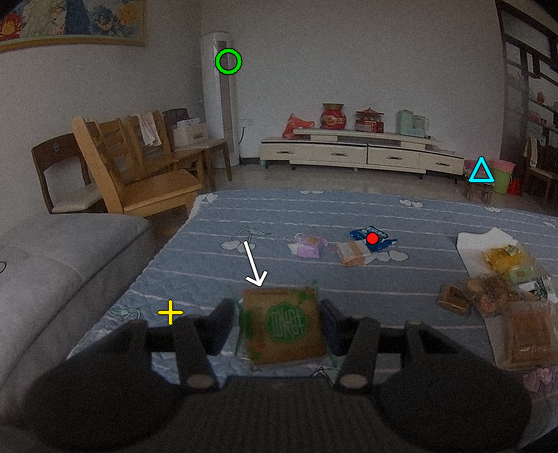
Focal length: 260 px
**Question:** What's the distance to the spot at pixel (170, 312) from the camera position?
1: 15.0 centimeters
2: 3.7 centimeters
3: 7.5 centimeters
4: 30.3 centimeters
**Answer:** 4

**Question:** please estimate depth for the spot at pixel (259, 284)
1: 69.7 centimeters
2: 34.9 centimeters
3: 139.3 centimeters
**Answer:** 2

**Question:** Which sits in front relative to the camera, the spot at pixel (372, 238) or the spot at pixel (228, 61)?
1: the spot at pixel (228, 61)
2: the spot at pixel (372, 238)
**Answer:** 2

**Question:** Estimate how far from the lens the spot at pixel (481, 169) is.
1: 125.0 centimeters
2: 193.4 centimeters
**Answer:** 2

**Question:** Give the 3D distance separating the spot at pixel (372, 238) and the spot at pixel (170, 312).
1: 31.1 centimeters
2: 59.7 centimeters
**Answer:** 1

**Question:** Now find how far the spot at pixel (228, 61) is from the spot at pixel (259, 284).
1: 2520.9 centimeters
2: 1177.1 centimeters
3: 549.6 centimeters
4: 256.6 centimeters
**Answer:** 4

